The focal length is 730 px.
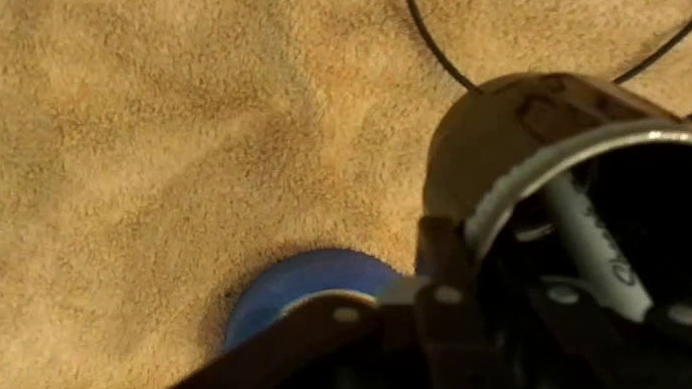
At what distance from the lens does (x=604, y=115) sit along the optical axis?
15.7 centimetres

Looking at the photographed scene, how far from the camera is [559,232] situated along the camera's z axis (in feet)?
0.568

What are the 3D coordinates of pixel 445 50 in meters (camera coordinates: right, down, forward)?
(0.048, -0.070, 0.353)

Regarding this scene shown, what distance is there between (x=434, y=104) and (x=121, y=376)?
21.1cm

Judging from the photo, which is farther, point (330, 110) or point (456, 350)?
point (330, 110)

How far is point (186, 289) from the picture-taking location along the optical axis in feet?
1.203

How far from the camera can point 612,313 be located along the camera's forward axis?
0.133 metres

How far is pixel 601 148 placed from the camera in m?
0.146

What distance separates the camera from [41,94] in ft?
1.117

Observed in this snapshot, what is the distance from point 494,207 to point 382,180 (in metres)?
0.214

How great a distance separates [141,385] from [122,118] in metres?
0.138

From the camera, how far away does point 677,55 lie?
1.211 ft

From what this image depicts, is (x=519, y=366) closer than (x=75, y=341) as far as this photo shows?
Yes

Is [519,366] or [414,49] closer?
[519,366]

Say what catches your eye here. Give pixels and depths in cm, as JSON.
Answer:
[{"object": "mug", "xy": [551, 116], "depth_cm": 16.5}, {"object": "marker", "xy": [596, 251], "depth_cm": 16.2}]

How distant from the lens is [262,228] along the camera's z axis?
1.196 feet

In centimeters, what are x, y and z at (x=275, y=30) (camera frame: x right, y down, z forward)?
(-3.3, -7.7, 34.2)

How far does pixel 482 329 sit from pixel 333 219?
25.0 centimetres
